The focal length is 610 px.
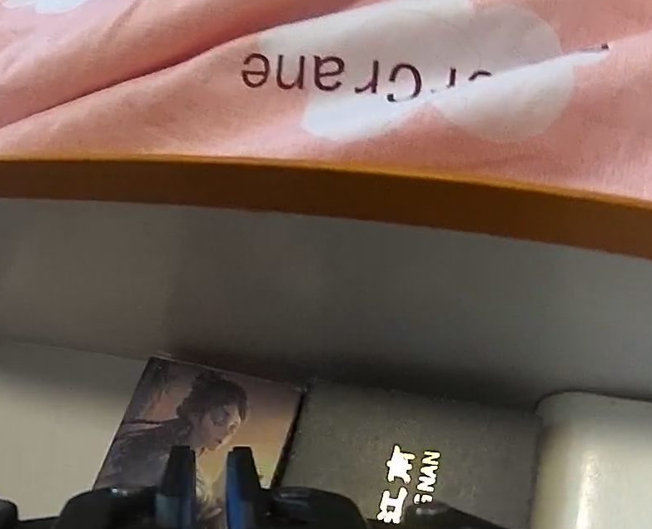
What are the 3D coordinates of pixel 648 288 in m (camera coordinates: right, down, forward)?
(0.078, 0.004, 0.137)

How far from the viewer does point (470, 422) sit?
18.2 cm

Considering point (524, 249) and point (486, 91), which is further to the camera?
point (486, 91)

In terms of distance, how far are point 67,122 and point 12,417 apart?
0.467 feet

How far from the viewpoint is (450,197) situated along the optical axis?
0.128 m

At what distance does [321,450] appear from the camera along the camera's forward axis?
7.14 inches

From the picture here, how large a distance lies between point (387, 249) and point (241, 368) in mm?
91

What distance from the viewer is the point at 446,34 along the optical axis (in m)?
0.270

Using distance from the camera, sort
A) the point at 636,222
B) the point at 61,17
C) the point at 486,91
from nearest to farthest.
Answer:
the point at 636,222, the point at 486,91, the point at 61,17

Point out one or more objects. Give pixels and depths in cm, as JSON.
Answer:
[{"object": "white case", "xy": [619, 486], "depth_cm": 16.4}, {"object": "card pack", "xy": [198, 418], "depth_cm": 19.7}, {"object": "dark case", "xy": [415, 443], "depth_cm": 17.9}, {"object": "box", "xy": [306, 186], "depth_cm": 13.4}]

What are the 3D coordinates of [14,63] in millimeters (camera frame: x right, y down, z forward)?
(-156, -108, 283)

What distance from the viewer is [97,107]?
0.280 m

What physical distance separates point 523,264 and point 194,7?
0.217 m

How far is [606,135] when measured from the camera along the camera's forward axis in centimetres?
23.2

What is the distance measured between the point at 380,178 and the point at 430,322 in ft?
0.180

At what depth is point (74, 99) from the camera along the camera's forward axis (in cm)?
28.6

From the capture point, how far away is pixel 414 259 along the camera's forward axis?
5.83 inches
